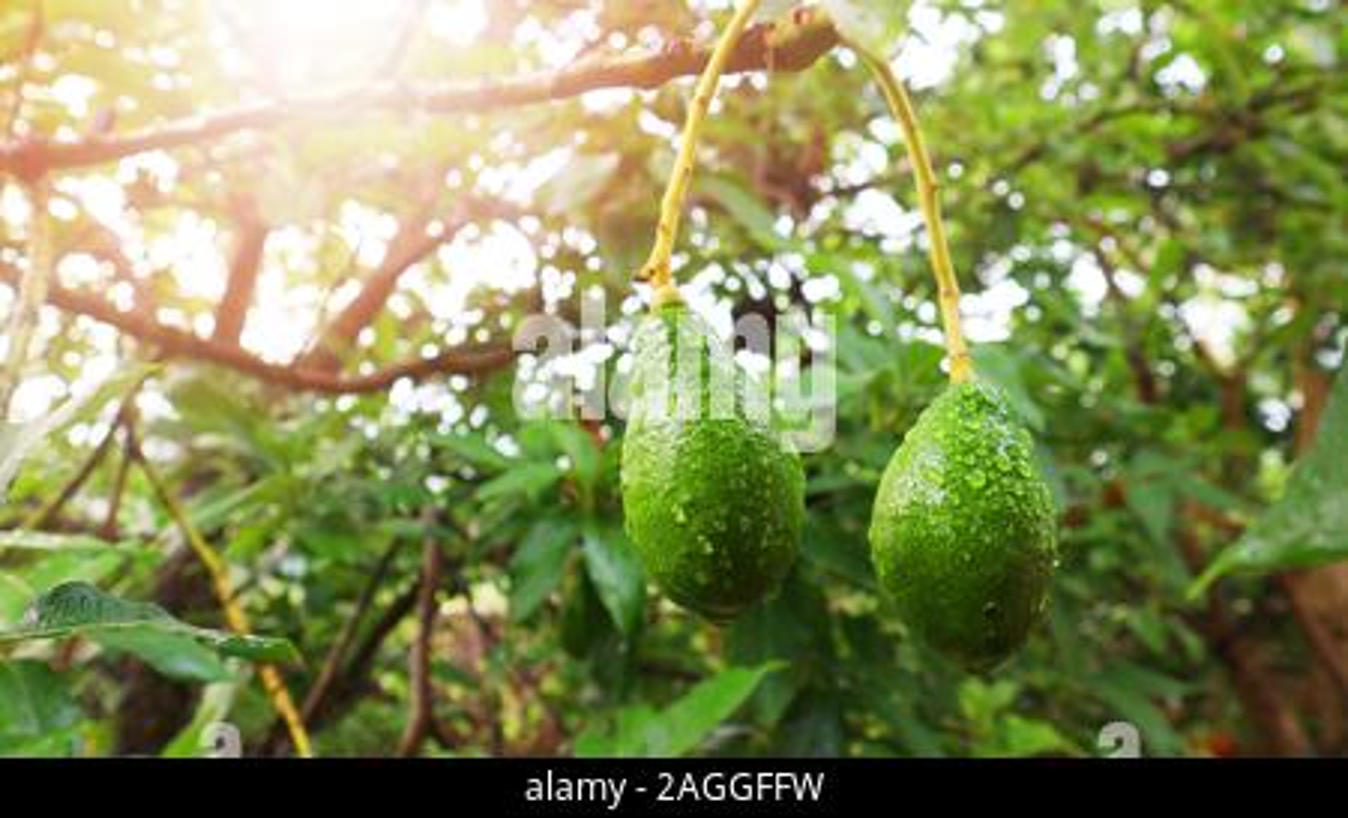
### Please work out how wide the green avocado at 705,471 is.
Roughly 58 millimeters

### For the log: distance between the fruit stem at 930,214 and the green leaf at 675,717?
Roughly 421 millimeters

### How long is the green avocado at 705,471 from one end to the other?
Roughly 106 millimeters

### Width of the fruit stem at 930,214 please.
Roughly 5 millimeters

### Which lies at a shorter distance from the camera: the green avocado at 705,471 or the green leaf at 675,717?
The green avocado

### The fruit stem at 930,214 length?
Roughly 113 millimeters

